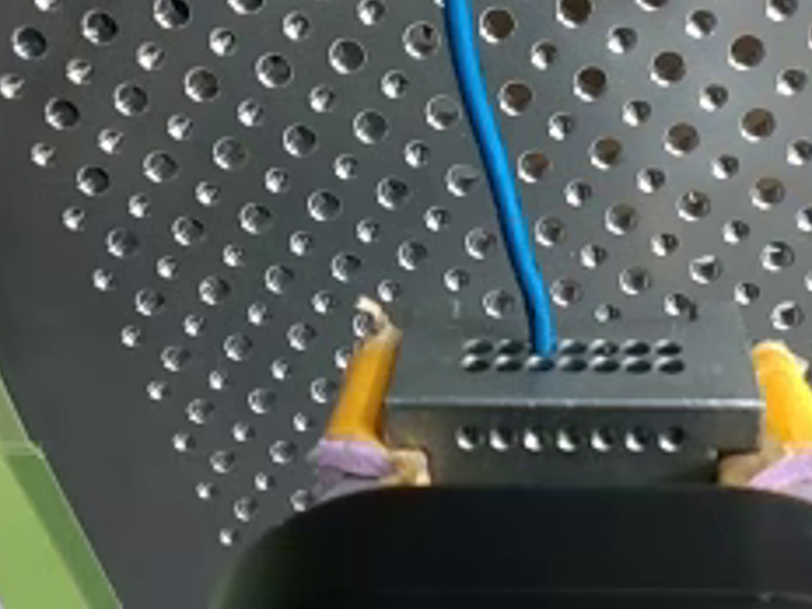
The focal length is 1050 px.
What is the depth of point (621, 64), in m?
0.269
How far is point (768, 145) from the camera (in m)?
0.277
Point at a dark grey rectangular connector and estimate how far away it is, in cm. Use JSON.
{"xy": [621, 411], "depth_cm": 13.2}
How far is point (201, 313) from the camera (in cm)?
31.0
